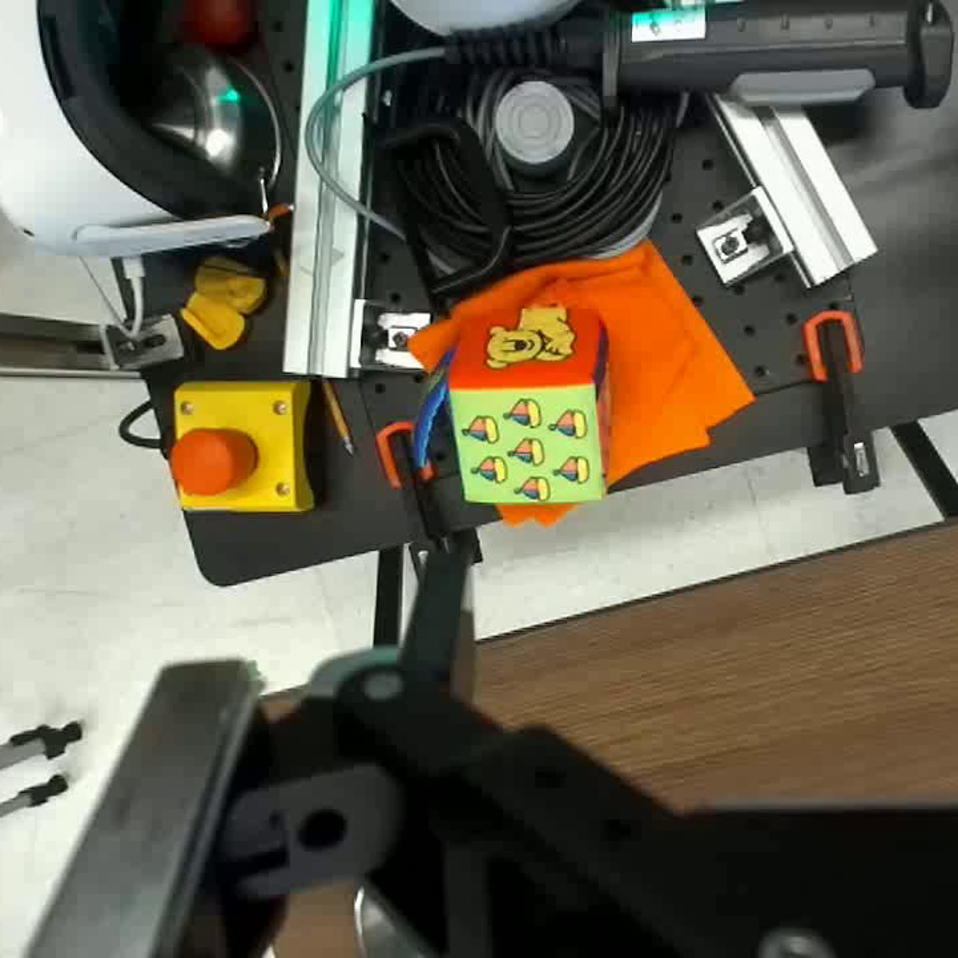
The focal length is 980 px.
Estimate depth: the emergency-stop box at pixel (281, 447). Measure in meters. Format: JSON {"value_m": 0.578}
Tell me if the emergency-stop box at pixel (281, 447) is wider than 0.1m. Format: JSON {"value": false}
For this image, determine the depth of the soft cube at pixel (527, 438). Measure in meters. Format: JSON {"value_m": 0.509}
